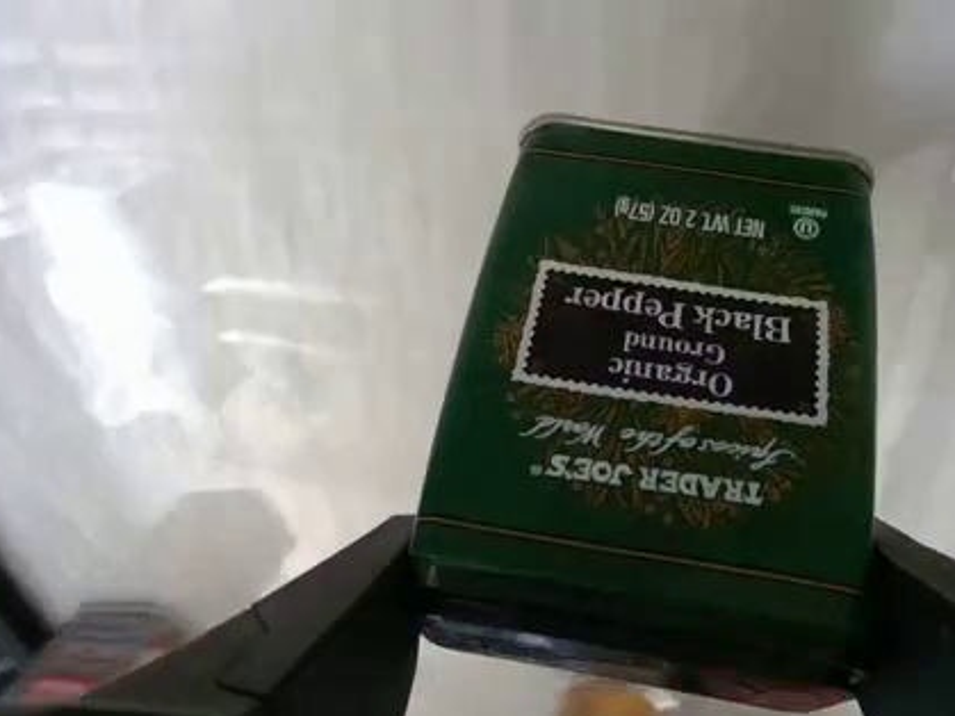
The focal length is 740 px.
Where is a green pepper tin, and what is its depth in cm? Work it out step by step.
Pixel: (648, 509)
Endpoints: (451, 373), (874, 428)
Size in the image = sqrt((874 - 451)^2 + (428 - 373)^2) = 427 px
Actual size: about 5.3 cm
Depth = focal length * actual size / size in the image = 740 * 5.3 / 427 = 9.2 cm
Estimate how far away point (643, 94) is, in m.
0.146
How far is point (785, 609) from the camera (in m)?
0.081
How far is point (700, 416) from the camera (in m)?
0.090
